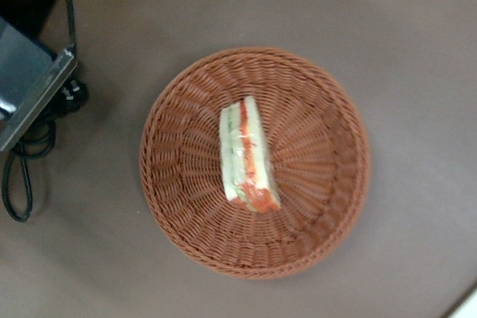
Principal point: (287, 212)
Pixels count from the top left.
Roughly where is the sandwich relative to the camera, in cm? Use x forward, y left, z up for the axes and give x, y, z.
(40.5, 4.6, 6.5)

